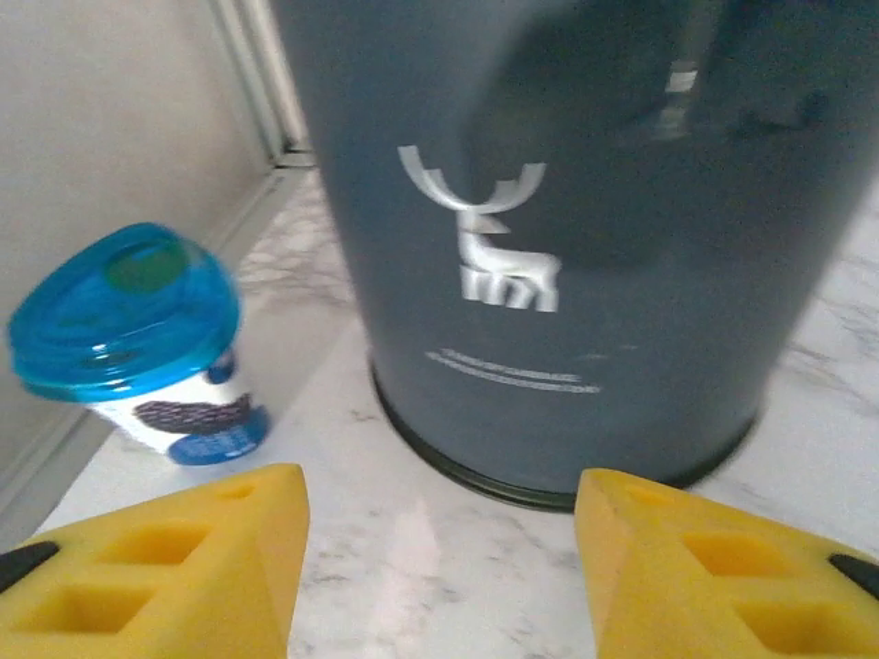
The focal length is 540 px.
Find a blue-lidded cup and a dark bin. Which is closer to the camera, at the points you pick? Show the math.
Blue-lidded cup: at (131, 343), depth ≈ 22.4 cm
Dark bin: at (577, 234), depth ≈ 14.1 cm
Compare the depths: 14.1 < 22.4
Closer: dark bin
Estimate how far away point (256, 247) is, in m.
0.43
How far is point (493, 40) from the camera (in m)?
0.11
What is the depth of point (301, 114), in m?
0.17
